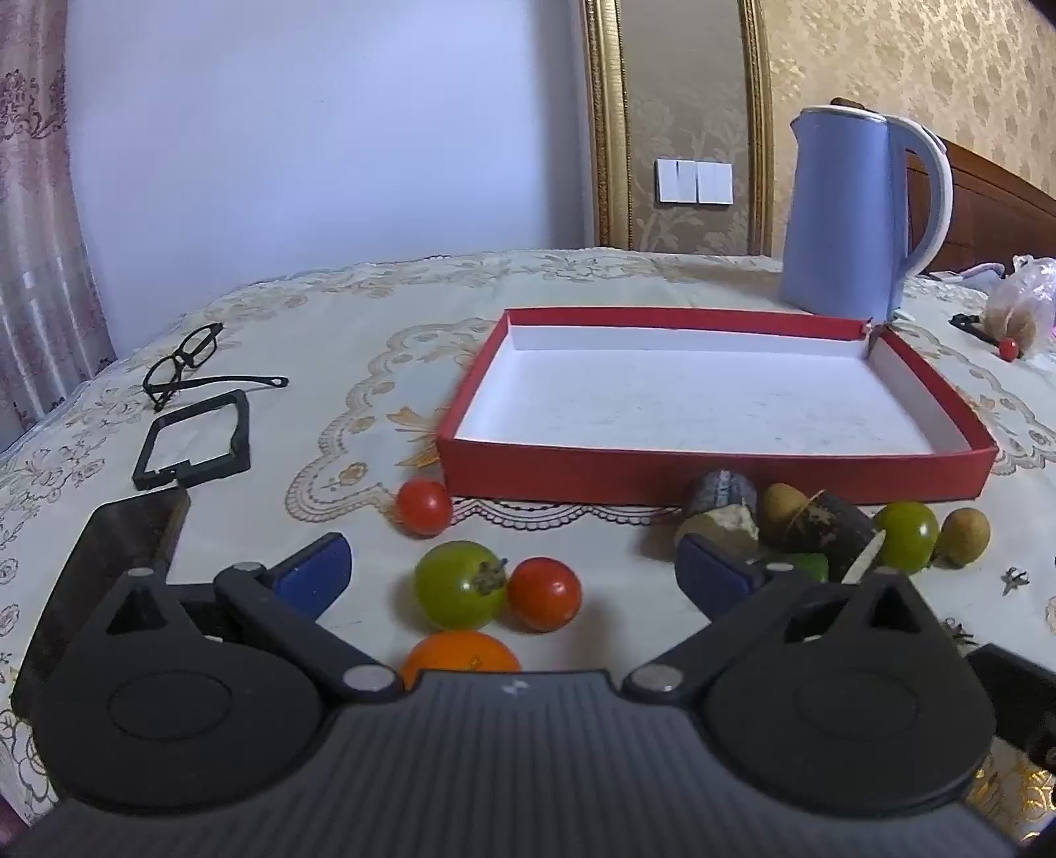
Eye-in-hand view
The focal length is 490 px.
Question: Horizontally in the image, is the smaller cherry tomato at 423,501 on the left or the right of the dark phone at 126,534?
A: left
B: right
Answer: B

Question: depth check: moving the red box at 577,403 to the green tomato at 460,582, does it go closer to the camera or farther from it?
A: farther
B: closer
Answer: B

Question: Would carrying the red tomato at 544,594 to the red box at 577,403 move it farther from the camera or closer to the camera?
A: closer
B: farther
Answer: B

Question: Compared with the dark phone at 126,534, which side is the red tomato at 544,594 on in the image, left or right?
A: left
B: right
Answer: B

Question: The dark phone at 126,534: which way does the red box at 577,403 have to move to get there, right or left?
A: right
B: left
Answer: B

Question: The dark phone at 126,534 stays put; if you carried the green tomato at 460,582 there, would you move it right or left across the image?
A: left
B: right
Answer: A

